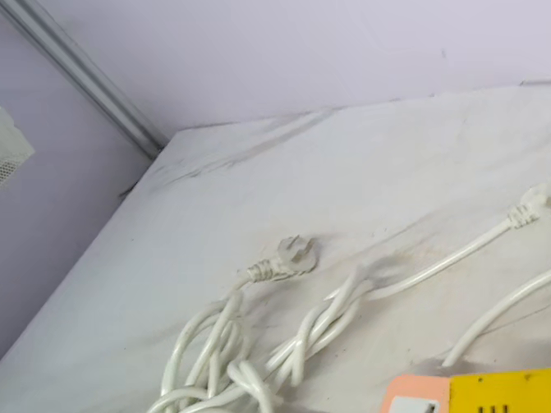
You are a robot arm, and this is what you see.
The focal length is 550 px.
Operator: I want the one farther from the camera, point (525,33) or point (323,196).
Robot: point (323,196)
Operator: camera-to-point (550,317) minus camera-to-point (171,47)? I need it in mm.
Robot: -423 mm
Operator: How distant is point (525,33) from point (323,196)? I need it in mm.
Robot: 256 mm
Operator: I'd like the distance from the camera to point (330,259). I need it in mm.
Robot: 526 mm
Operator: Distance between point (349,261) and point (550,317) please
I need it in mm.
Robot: 206 mm
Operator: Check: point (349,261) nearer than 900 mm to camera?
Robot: yes
